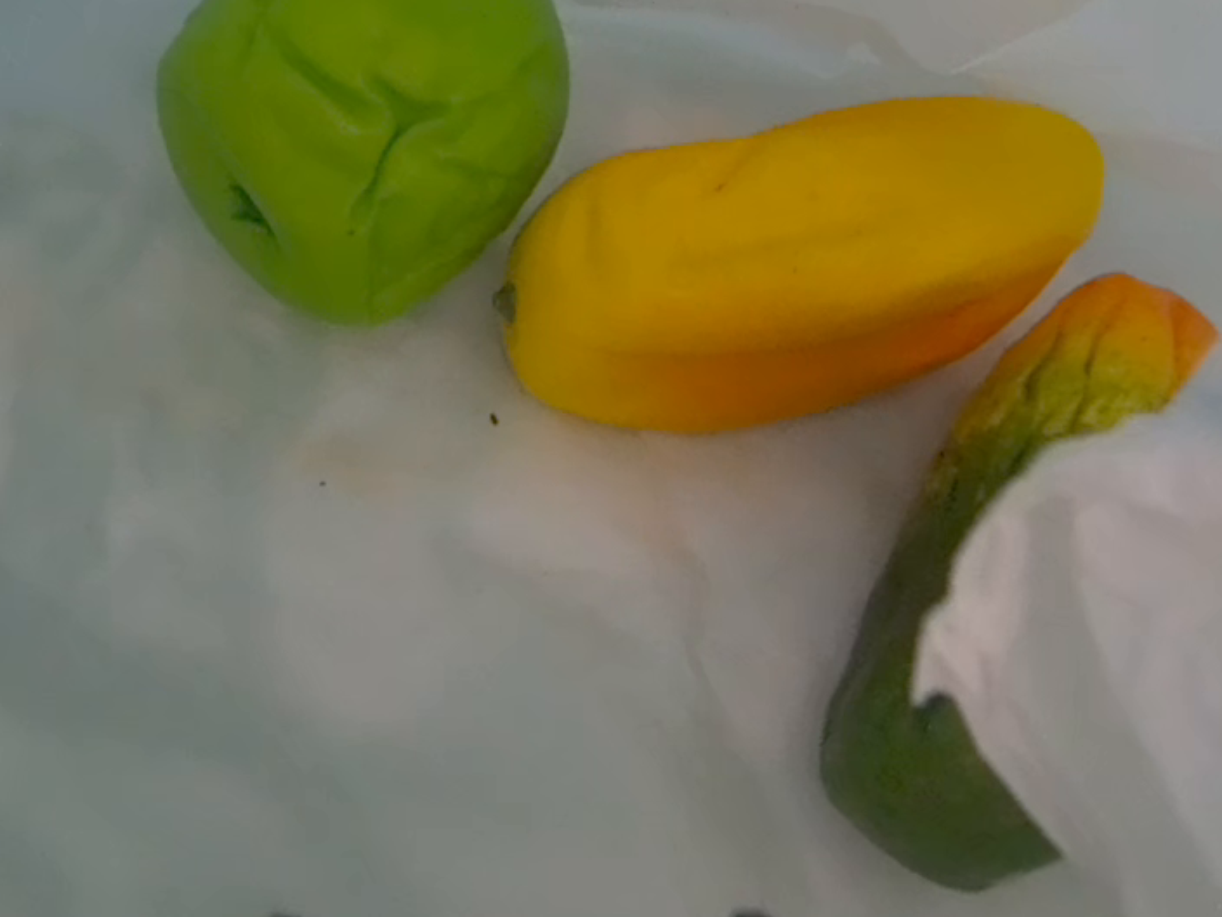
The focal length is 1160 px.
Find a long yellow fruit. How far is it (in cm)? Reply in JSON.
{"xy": [735, 282], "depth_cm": 20.3}
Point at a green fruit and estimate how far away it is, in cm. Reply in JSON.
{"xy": [365, 72], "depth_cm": 18.6}
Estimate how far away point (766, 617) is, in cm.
21.6
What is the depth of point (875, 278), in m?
0.206
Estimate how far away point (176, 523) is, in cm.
20.7
